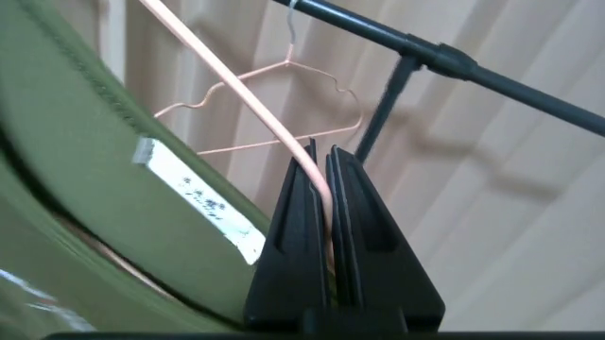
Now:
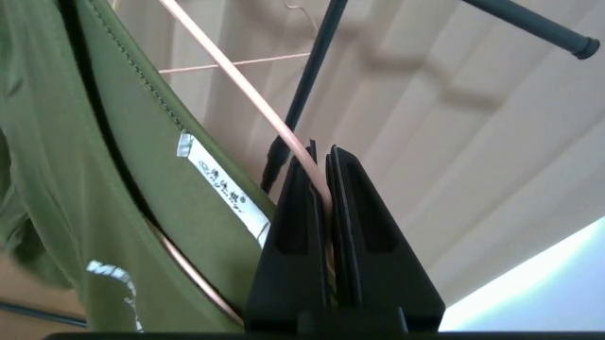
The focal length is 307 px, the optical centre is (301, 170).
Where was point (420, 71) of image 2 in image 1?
[469, 156]
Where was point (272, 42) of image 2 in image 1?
[327, 122]
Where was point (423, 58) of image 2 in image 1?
[472, 144]
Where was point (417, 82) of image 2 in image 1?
[466, 166]
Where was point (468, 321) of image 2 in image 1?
out of view
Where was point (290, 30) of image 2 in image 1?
[344, 113]
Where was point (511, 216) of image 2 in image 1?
[584, 322]
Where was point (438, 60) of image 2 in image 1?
[488, 147]
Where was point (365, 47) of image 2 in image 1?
[414, 131]
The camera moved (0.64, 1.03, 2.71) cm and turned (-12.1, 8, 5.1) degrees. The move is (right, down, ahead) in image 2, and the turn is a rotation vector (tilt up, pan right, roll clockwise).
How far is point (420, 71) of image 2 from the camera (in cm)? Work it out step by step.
In image 1: (469, 156)
Lens distortion: small
Without the rotation = (469, 156) rotated by (12.1, -8, -5.1) degrees = (417, 80)
Parallax in y = 80 - 71 = 9 px, too small to triangulate
Depth by eye ≈ 59.8 cm
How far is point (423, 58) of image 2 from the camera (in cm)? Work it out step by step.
In image 1: (472, 144)
Lens distortion: small
Without the rotation = (472, 144) rotated by (12.1, -8, -5.1) degrees = (420, 67)
Parallax in y = 67 - 58 = 9 px, too small to triangulate
Depth by eye ≈ 58.1 cm
